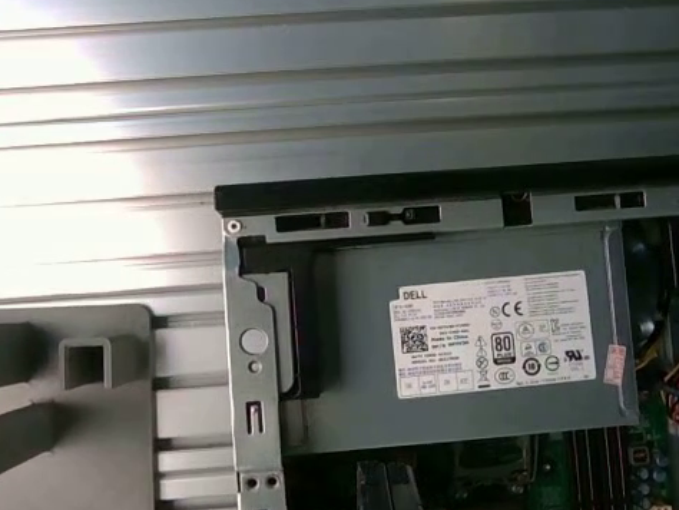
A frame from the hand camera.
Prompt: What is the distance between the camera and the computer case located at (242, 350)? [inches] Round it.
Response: 8

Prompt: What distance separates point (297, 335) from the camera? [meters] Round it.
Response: 0.20

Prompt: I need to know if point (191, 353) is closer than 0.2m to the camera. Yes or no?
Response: No.

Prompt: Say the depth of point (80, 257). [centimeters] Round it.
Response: 37

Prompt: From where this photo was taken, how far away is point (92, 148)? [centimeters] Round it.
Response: 38

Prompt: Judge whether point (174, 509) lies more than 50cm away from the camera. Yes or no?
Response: No.

